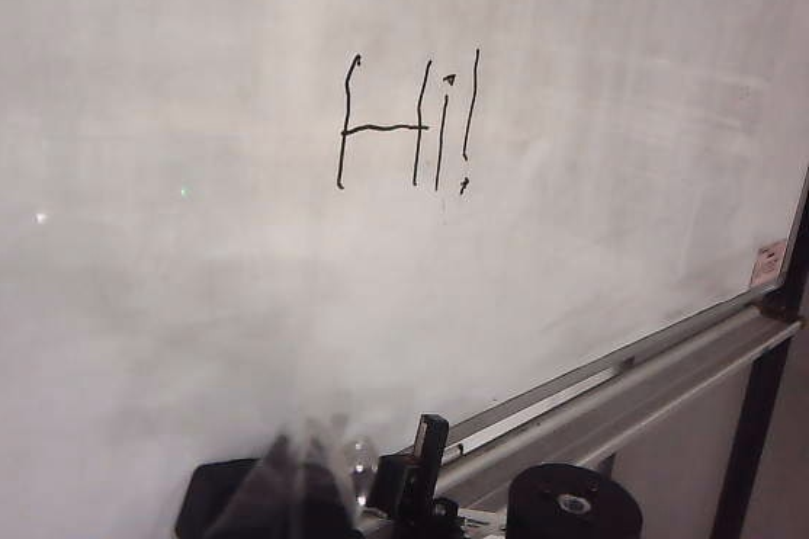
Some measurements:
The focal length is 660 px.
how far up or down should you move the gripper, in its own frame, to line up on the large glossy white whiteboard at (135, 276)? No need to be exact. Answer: You'd move 13 cm down.
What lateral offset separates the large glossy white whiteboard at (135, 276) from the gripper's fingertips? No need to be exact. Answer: Probably 11 cm left.
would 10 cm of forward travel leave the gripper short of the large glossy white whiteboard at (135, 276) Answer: Yes.
